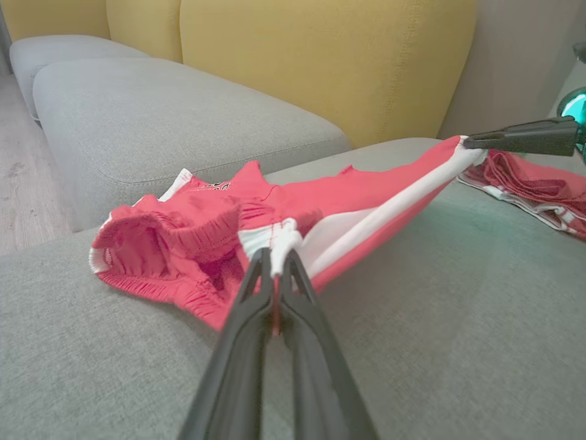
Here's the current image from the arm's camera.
Is it the spot at pixel x=533, y=204 or the spot at pixel x=573, y=360 that's closer to the camera?
(A) the spot at pixel x=573, y=360
(B) the spot at pixel x=533, y=204
(A) the spot at pixel x=573, y=360
How much distance lies between the spot at pixel x=533, y=204 and the spot at pixel x=497, y=212, point to point?
(A) 3.5 cm
(B) 5.4 cm
(B) 5.4 cm
What is the true 3D distance from the spot at pixel x=573, y=360 to the spot at pixel x=2, y=195?
(A) 138.0 cm
(B) 279.0 cm
(C) 564.0 cm
(D) 68.3 cm
(A) 138.0 cm
The spot at pixel x=246, y=132 — depth?
(A) 24.0 cm
(B) 58.1 cm
(C) 15.4 cm
(D) 37.3 cm
(B) 58.1 cm
What's the depth to the spot at pixel x=90, y=41?
(A) 158.8 cm
(B) 74.5 cm
(A) 158.8 cm
Which object has the greater depth, the spot at pixel x=497, y=212 or the spot at pixel x=348, y=314?
(A) the spot at pixel x=348, y=314
(B) the spot at pixel x=497, y=212
(B) the spot at pixel x=497, y=212
